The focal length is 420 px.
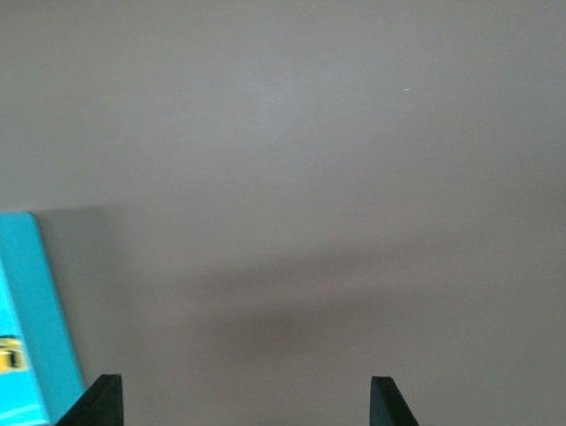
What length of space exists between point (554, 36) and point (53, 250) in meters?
0.70

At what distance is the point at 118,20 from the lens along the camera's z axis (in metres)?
0.53

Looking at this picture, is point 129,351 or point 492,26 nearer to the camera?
point 492,26

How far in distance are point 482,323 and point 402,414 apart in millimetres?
511

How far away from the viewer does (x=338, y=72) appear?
0.53 metres

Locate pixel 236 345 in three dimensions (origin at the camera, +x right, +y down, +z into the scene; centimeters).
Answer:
(-6.4, 18.2, 57.1)

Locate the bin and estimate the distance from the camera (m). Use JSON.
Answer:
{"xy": [28, 296], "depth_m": 0.495}

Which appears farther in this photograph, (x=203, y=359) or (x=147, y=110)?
(x=203, y=359)

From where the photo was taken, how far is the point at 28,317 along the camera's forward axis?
486mm

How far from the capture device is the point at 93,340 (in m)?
0.57

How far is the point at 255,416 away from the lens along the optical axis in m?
0.58

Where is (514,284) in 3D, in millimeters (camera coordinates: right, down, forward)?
(308, 95, 558)

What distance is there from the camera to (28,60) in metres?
0.53

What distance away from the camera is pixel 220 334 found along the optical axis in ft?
1.87

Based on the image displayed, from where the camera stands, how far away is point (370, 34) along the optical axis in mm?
524

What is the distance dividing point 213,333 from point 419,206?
12.72 inches

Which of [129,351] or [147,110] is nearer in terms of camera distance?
[147,110]

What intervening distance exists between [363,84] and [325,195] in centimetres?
14.7
